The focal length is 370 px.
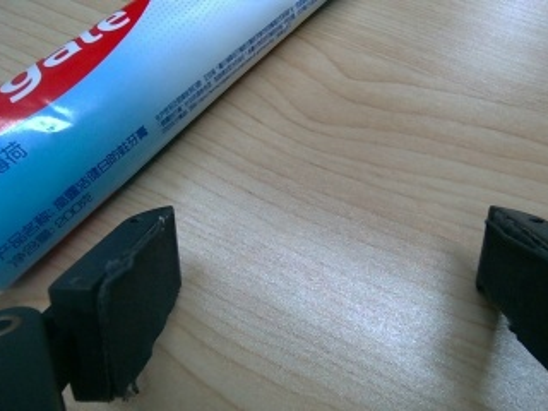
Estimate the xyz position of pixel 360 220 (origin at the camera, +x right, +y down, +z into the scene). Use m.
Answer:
(0.026, 0.004, 0.112)

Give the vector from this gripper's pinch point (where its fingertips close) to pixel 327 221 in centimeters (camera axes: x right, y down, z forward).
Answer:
(0.1, -0.1, 0.1)

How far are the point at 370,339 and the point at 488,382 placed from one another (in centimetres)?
3.0

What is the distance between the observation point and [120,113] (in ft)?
0.333

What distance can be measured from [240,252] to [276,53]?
0.084 m

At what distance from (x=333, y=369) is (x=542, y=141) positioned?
0.103 m

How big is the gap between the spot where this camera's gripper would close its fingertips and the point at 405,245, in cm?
2.4

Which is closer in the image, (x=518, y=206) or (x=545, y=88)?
(x=518, y=206)

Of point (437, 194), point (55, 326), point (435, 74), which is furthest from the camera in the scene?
point (435, 74)

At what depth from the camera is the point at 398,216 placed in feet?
0.366

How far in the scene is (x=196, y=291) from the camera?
0.345 feet

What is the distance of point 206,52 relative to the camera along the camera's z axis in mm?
116

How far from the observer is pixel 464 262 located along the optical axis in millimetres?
104

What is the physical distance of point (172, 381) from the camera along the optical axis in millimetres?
95

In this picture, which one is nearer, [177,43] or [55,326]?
[55,326]

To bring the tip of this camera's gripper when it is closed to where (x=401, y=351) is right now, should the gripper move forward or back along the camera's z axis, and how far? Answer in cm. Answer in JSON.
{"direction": "back", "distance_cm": 1.8}

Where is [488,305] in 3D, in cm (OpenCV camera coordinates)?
(5.9, 2.7, 9.8)

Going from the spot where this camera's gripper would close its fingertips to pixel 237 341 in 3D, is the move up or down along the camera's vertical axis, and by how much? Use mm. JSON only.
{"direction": "down", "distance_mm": 29}

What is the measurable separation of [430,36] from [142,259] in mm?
140

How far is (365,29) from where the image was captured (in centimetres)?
15.1

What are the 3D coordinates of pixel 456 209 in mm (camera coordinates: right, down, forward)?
(56, 1, 111)

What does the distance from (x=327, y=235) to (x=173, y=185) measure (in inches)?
2.04

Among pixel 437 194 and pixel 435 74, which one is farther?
pixel 435 74

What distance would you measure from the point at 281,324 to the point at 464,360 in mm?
48

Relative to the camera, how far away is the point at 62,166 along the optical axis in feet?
0.309

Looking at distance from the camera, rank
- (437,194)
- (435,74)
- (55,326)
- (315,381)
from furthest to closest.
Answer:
(435,74) > (437,194) > (315,381) > (55,326)

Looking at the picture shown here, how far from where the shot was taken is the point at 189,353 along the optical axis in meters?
0.098
